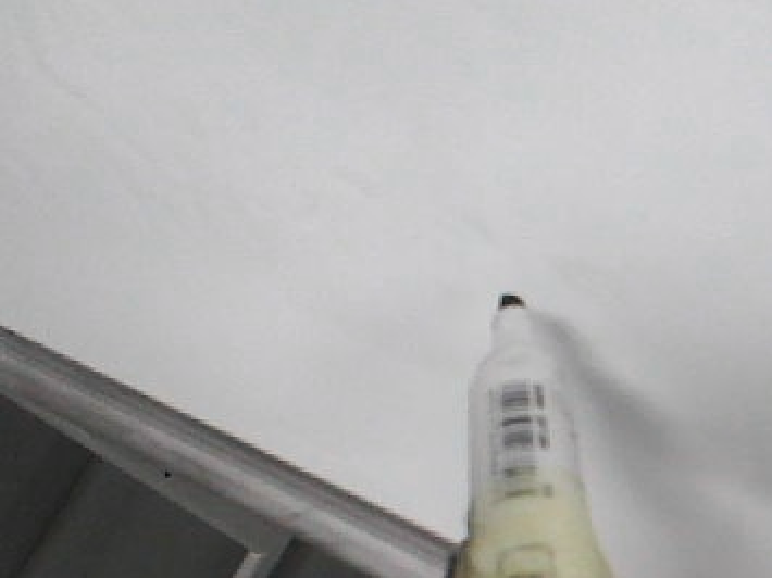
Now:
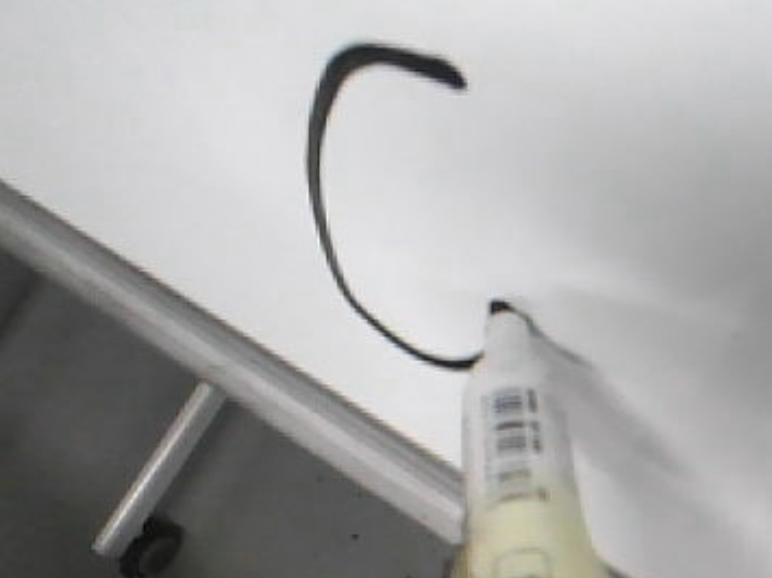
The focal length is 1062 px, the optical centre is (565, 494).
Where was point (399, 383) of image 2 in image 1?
hidden
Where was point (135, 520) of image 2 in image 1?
out of view
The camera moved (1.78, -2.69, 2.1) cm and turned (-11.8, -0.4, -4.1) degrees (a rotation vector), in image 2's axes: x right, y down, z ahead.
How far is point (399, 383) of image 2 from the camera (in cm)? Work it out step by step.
Same point in image 1: hidden, so can't triangulate
Estimated depth ≈ 20.2 cm
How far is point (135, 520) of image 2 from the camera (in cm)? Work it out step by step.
Same point in image 1: out of view, so can't triangulate
Estimated depth ≈ 111.1 cm
